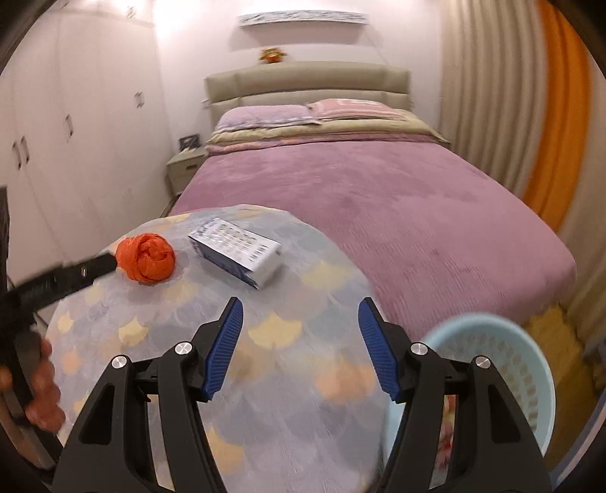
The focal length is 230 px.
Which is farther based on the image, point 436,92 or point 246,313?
point 436,92

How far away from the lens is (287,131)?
1.41 meters

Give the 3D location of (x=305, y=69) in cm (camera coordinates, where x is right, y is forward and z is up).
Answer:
(2.1, 162.0, 154.1)

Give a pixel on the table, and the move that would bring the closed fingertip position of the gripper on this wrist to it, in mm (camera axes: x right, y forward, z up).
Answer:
[265,379], offset (-38, 71, -94)

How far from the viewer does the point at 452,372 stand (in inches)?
2.63

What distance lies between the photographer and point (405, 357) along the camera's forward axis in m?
0.08

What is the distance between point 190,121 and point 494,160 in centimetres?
286.2

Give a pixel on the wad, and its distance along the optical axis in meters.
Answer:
[146,258], 0.279 meters

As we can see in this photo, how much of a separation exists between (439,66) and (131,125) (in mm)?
3041

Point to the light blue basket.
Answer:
(519,374)

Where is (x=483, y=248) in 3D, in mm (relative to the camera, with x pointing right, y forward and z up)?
(570, 578, -8)

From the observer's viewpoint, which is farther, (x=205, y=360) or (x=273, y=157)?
(x=273, y=157)

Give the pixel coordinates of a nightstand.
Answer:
[186, 167]

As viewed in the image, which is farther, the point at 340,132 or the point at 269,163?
the point at 340,132

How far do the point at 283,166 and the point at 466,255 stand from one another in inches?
35.76

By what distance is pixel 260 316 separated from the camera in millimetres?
257

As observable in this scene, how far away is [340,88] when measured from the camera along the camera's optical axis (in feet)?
5.73

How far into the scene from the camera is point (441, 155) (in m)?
1.26

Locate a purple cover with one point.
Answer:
(379, 197)

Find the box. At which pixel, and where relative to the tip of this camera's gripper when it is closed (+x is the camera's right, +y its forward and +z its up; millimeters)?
(239, 256), offset (-79, 148, 24)

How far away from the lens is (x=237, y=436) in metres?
0.15

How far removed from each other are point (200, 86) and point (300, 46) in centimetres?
103.7

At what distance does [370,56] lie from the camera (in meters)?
1.67
